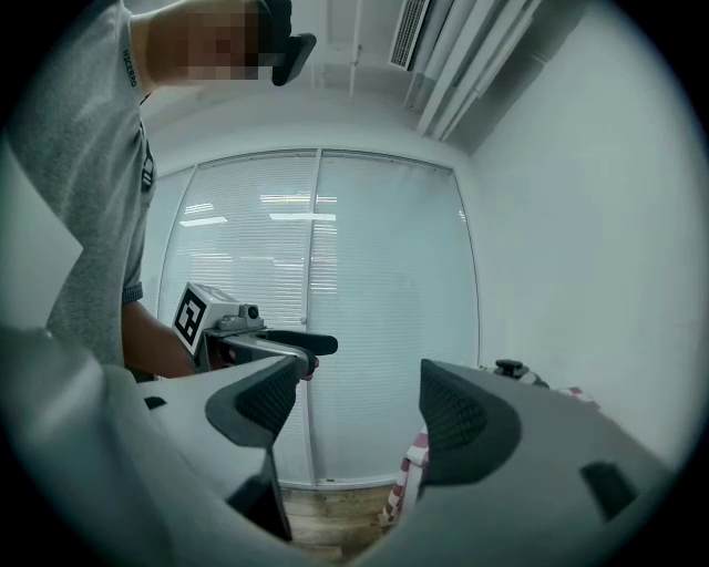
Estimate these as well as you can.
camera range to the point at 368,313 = 35.2 inches.
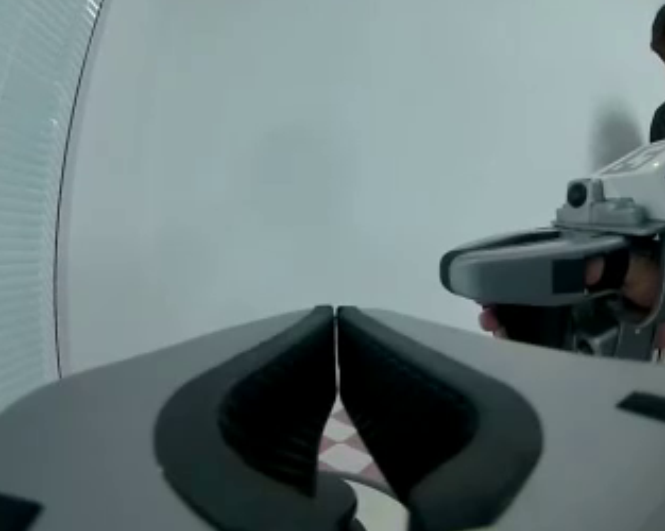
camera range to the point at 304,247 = 32.3 inches.
